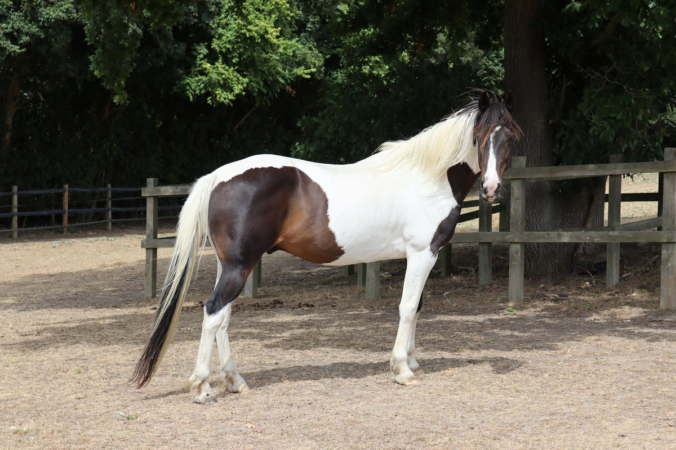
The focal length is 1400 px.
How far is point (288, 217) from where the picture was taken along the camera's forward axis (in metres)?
9.95

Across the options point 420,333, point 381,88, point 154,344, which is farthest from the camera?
point 381,88

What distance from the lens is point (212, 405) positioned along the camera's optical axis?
9.11 metres

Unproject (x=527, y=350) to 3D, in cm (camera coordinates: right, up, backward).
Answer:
(165, -109, -1220)

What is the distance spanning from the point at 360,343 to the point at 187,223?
376cm

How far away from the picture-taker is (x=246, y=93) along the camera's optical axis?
48219mm

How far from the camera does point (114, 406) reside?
9.06 metres

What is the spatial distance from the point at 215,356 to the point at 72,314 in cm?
515

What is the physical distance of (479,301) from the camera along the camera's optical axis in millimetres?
17391

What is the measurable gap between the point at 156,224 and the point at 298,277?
4.65 meters

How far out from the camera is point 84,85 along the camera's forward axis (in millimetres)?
43156

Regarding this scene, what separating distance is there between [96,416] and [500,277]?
1275cm

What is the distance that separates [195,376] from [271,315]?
22.7 feet

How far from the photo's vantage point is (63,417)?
858 centimetres

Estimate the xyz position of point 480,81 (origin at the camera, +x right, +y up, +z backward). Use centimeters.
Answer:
(211, 212, -2066)

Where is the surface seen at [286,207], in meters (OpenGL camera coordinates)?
(-0.36, 0.13, -9.90)

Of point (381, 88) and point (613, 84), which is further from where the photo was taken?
point (381, 88)

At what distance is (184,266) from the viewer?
9656 millimetres

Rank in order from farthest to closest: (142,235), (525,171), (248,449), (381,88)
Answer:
(142,235)
(381,88)
(525,171)
(248,449)

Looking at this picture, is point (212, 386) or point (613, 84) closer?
point (212, 386)

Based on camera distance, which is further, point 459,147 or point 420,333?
point 420,333

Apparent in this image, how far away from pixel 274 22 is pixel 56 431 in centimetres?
3650

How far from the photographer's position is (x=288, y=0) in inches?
1679
